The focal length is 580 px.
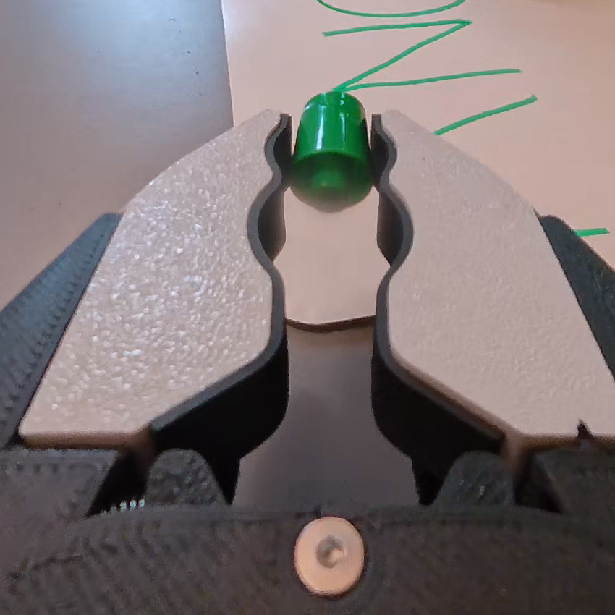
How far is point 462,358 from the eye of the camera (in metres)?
0.075

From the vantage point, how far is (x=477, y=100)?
8.31 inches

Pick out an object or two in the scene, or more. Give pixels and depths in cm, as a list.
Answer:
- green marker cap [329,150]: 11.5 cm

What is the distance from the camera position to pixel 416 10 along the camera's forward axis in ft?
0.770

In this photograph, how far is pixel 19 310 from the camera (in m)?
0.082

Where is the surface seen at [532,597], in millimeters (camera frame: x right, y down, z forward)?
(18, 22, 54)

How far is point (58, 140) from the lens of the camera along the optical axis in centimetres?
21.0

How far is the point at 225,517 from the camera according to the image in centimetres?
5.9

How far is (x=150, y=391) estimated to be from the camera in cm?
7.3

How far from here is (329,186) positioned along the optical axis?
11.8 centimetres
